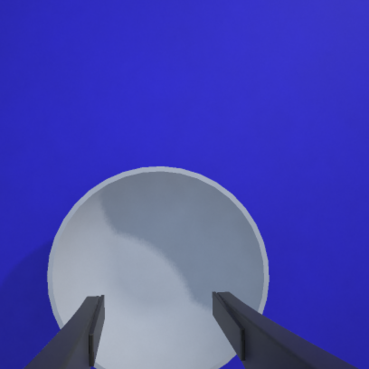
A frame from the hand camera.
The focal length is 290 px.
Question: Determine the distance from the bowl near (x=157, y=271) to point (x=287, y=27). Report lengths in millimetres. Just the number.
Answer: 197

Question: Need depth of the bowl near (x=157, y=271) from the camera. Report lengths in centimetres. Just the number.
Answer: 20.4

